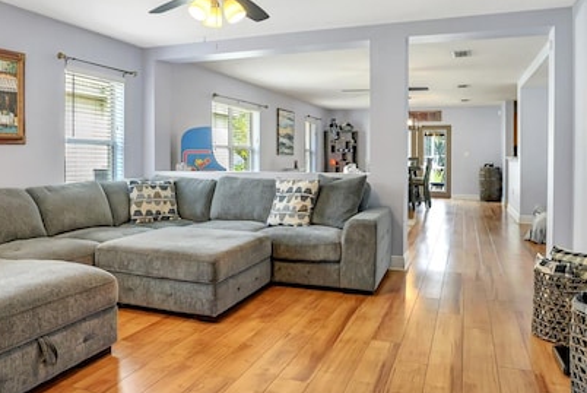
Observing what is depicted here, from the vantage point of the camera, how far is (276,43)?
207 inches

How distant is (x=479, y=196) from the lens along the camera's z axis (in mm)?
12517

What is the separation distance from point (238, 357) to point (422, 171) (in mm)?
9273

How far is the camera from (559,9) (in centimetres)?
451

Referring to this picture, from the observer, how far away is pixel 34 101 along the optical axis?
4.29 metres

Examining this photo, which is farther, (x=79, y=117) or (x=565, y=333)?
(x=79, y=117)

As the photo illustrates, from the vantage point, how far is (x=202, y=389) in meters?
2.31

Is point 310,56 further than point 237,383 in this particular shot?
Yes

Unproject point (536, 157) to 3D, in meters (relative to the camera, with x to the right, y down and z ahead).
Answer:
(3.78, -0.62, 8.57)

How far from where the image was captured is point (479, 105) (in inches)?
489

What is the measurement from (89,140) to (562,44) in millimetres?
4327

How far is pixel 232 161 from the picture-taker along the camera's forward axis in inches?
330

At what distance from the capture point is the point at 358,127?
1354 cm

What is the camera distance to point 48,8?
4.13m

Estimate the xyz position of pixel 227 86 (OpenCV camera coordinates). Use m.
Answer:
(-1.04, -1.69, 7.90)

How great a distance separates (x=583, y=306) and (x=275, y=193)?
2973 mm

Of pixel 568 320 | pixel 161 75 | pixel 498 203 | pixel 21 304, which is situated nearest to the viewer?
pixel 21 304

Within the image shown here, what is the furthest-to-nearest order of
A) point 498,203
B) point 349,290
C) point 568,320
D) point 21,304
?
point 498,203, point 349,290, point 568,320, point 21,304

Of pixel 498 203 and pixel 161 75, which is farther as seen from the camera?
pixel 498 203

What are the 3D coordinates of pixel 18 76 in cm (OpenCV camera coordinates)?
(-230, -100, 409)

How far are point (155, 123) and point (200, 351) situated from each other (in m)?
3.62

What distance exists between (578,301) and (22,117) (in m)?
4.07

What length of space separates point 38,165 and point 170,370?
2.73 m
